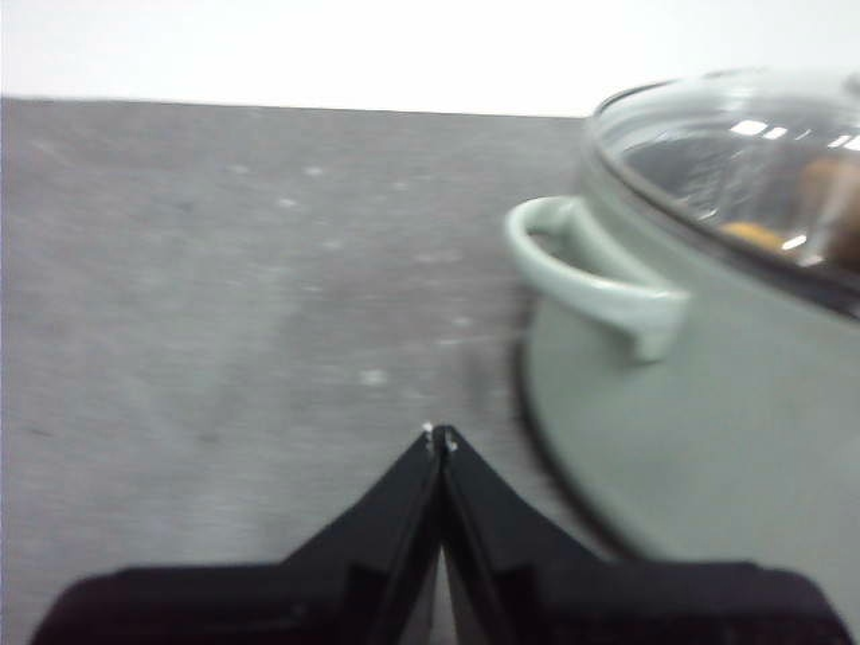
> From the tips of the fingers, how far forward along the approach axis is the steamer at (699, 390)? In centimeters, please.
5.1
> What's the lateral misalignment of the steamer at (699, 390) relative to the jaws? In centimeters, please. Positive means left.
-7.8
